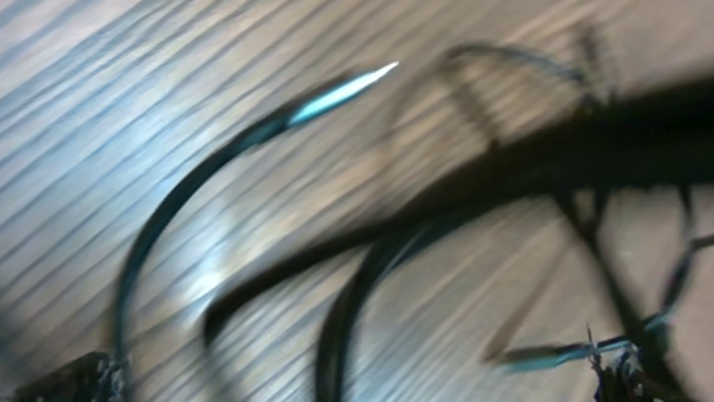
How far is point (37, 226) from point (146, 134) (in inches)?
1.86

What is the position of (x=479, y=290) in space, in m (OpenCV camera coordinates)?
(0.059, 0.043, 0.234)

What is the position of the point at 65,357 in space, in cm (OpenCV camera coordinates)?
(-9.6, 5.1, 16.2)

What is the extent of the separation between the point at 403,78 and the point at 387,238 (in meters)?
0.08

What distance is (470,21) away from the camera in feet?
0.83

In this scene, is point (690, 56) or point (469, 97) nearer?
point (469, 97)

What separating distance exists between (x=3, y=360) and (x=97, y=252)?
0.138 ft

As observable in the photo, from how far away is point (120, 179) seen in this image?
0.17m

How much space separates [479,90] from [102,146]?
17.3 centimetres

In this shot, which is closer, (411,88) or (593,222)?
(411,88)

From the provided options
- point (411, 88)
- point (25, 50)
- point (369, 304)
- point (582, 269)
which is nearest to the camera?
point (25, 50)

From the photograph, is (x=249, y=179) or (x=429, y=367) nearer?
(x=249, y=179)

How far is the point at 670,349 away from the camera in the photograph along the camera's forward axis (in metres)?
0.29

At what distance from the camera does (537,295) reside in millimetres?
248

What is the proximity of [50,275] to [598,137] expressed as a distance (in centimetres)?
27.4

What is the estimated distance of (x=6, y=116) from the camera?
163 millimetres

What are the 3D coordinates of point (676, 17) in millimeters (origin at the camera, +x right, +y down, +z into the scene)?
(216, -124, 328)

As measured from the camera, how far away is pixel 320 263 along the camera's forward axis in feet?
0.66

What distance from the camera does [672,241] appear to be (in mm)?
298

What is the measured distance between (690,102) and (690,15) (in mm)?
68

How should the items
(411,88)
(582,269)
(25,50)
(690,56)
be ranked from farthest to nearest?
(690,56) → (582,269) → (411,88) → (25,50)

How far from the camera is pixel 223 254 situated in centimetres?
18.7

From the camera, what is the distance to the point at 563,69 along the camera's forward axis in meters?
0.28
